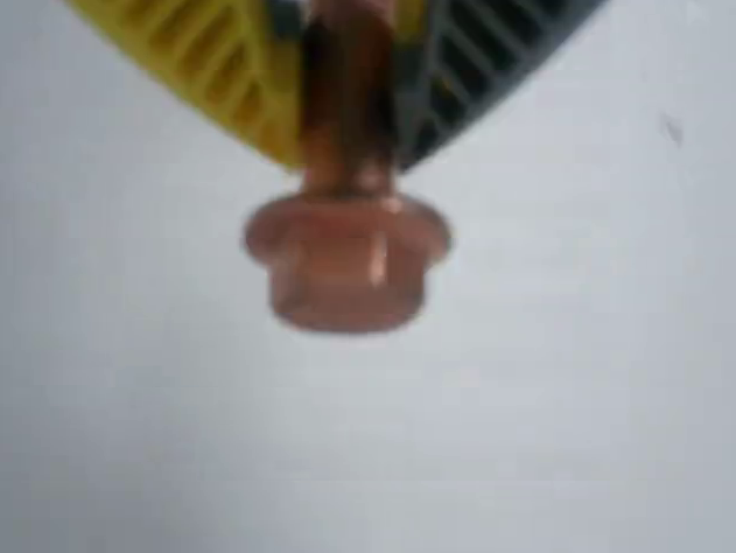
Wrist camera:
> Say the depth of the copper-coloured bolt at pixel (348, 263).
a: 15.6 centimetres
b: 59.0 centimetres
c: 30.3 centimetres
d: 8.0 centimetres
d
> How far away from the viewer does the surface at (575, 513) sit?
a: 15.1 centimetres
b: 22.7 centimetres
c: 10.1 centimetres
b
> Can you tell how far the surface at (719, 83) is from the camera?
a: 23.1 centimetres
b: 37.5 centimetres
a
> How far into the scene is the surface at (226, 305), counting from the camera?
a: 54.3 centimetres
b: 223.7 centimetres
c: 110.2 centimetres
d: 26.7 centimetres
d
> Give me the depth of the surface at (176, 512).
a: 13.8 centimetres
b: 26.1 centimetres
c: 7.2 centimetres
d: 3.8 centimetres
b
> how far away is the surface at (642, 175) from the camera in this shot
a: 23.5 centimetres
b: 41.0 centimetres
a
